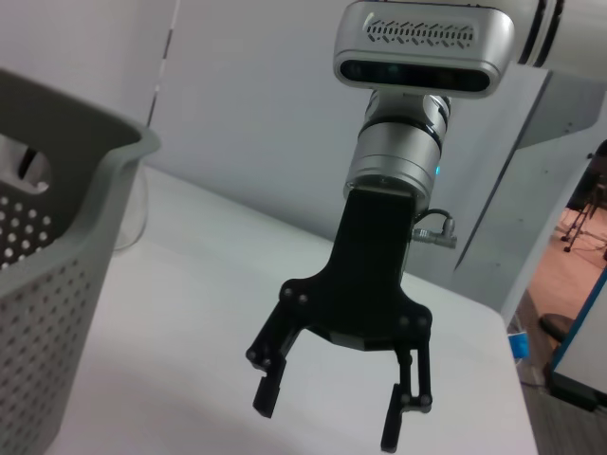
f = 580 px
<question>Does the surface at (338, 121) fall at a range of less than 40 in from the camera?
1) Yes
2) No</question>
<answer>1</answer>
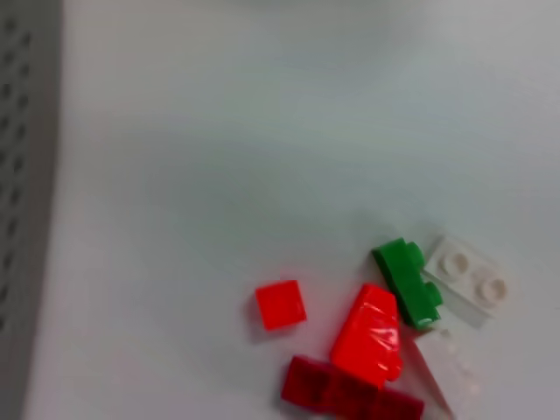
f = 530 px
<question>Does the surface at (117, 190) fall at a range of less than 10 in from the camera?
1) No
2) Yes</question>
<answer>2</answer>
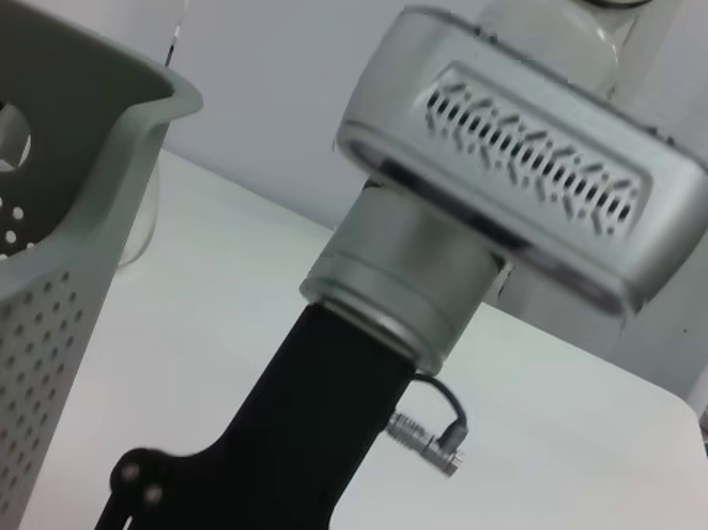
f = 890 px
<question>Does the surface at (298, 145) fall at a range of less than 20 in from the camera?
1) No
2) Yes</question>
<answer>1</answer>
